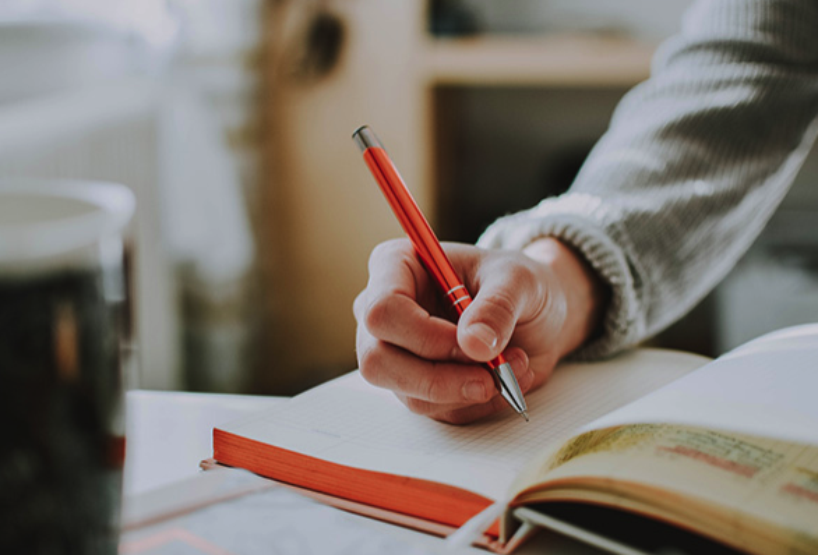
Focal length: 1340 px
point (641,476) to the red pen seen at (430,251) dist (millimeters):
145
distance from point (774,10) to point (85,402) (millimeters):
471
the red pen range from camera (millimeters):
520
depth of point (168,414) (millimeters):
545
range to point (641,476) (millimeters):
410
